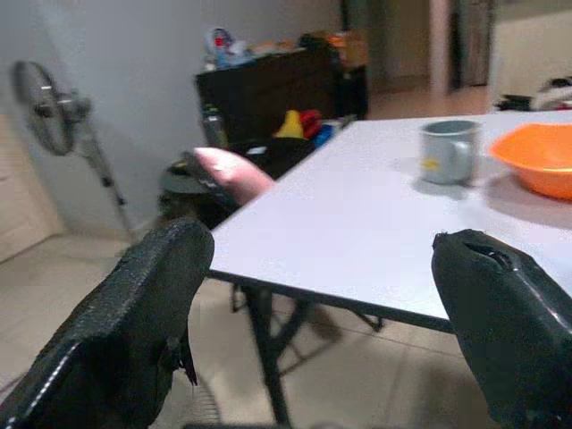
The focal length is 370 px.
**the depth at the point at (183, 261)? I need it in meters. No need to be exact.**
0.08 meters.

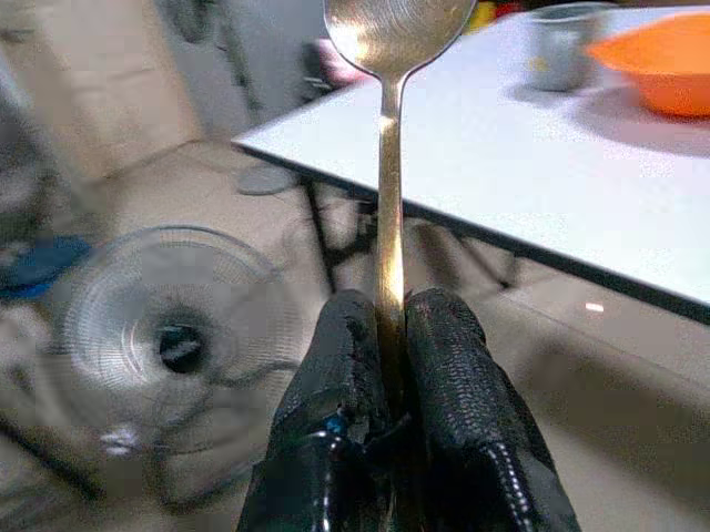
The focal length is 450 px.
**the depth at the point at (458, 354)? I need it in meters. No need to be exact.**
0.07 meters.

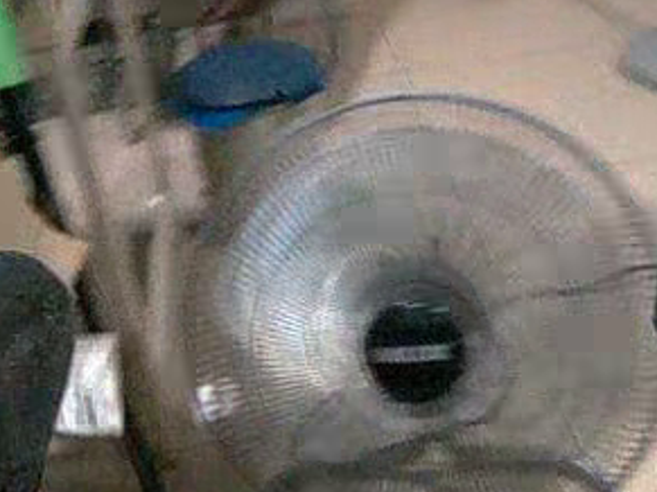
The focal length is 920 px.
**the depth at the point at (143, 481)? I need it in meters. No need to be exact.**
1.04 meters.

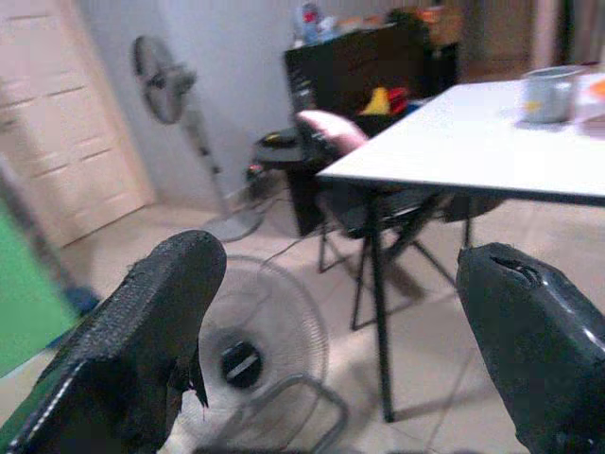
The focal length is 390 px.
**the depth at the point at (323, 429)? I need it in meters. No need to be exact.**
0.92 meters.

